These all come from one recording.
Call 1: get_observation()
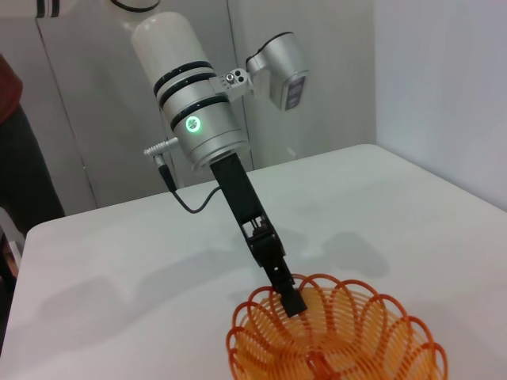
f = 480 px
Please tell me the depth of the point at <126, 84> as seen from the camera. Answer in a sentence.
It's about 203.3 cm away.
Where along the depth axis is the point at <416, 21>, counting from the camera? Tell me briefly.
Around 71.7 cm.
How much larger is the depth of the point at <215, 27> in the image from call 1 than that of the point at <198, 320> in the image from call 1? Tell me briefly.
Roughly 147.6 cm farther from the camera.
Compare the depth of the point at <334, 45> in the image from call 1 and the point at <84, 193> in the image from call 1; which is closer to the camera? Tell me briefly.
Closer: the point at <334, 45> in the image from call 1
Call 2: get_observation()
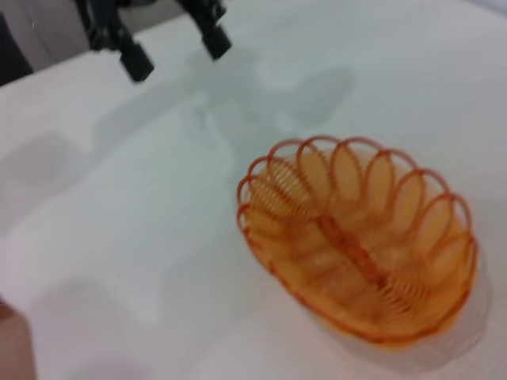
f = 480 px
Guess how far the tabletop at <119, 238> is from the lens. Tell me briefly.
About 43.3 cm.
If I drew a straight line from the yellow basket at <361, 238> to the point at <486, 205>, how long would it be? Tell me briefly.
Straight line: 11.9 cm.
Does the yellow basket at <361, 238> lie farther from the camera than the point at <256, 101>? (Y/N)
N.
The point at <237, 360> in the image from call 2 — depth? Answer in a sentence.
It's roughly 32.8 cm from the lens.
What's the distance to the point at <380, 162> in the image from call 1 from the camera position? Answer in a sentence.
The point at <380, 162> in the image from call 1 sits about 82.3 cm away.
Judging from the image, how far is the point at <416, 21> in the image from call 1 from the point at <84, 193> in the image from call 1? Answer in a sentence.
The distance is about 186.8 cm.
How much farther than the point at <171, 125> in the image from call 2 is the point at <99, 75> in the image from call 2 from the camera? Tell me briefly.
Looks like 11.1 cm.
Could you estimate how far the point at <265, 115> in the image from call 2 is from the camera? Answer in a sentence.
It's 52.8 cm away.
